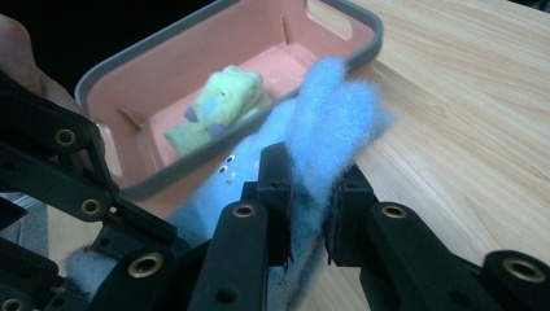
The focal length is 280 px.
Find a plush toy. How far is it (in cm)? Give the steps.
Pixel: (231, 97)
Edge pixels: (165, 137), (261, 76)
Size in the image = sqrt((261 - 165)^2 + (137 - 76)^2) = 114 px
True size: about 11.6 cm
Depth = focal length * true size / size in the image = 280 * 11.6 / 114 = 28.5 cm
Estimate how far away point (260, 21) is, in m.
0.360
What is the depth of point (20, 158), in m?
0.080
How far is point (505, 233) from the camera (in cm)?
20.6
